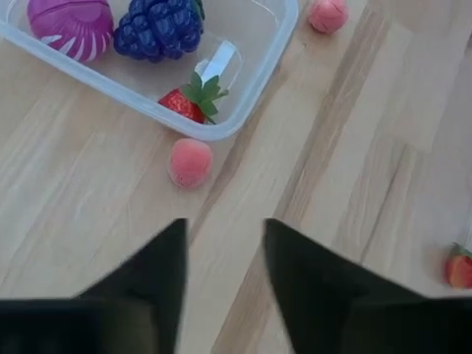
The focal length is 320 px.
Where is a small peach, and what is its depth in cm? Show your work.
Location: (192, 162)
Opposite edges: (169, 164), (211, 164)
Size in the image = 211 − 169 = 42 px
Real size ≈ 2.7 cm
Distance = focal length × real size ÷ size in the image = 320 × 2.7 ÷ 42 = 20.6 cm
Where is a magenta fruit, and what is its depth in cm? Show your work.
Location: (71, 27)
Opposite edges: (32, 31), (113, 31)
Size in the image = 113 − 32 = 81 px
Real size ≈ 5.0 cm
Distance = focal length × real size ÷ size in the image = 320 × 5.0 ÷ 81 = 19.8 cm
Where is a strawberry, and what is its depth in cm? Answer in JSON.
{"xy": [189, 101], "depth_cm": 20.4}
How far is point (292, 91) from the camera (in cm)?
24.7
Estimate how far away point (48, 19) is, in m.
0.19
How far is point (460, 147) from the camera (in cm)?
25.2
